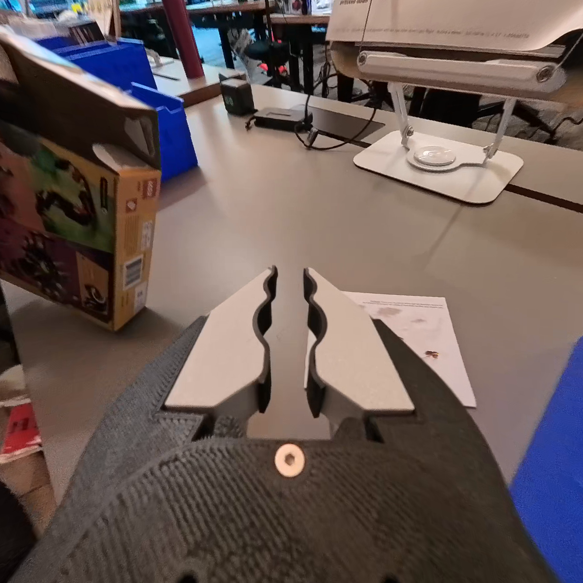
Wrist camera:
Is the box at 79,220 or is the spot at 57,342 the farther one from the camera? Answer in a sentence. Between the box at 79,220 and the spot at 57,342, the greater distance from the camera belongs to the spot at 57,342.
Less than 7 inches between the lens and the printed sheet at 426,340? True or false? False.
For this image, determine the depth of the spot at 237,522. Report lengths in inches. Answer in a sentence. Along the camera's viewing axis, the spot at 237,522 is 1.6 inches out.
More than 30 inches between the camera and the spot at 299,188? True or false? False.
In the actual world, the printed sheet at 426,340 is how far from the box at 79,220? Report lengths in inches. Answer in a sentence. The segment joining the printed sheet at 426,340 and the box at 79,220 has a length of 11.9 inches.
